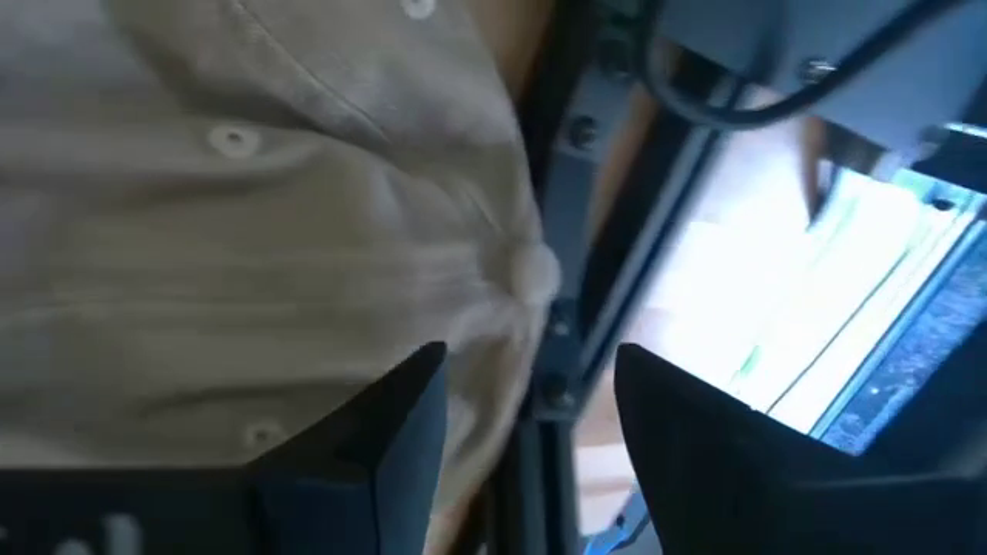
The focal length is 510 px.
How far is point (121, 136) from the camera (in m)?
0.12
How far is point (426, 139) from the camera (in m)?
0.14
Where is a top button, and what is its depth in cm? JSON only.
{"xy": [235, 139], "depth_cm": 12.3}
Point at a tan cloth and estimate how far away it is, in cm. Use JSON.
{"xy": [269, 215], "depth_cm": 13.2}
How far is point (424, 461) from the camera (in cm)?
8.1
